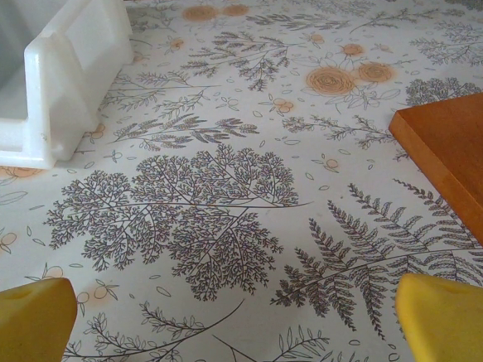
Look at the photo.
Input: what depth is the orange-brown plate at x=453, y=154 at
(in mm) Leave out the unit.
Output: 194
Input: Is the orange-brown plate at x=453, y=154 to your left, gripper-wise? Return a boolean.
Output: False
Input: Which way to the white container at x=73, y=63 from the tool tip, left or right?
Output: left
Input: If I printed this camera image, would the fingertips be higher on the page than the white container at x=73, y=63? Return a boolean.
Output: False
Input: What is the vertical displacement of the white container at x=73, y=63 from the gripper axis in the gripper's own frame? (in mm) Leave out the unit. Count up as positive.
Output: 45
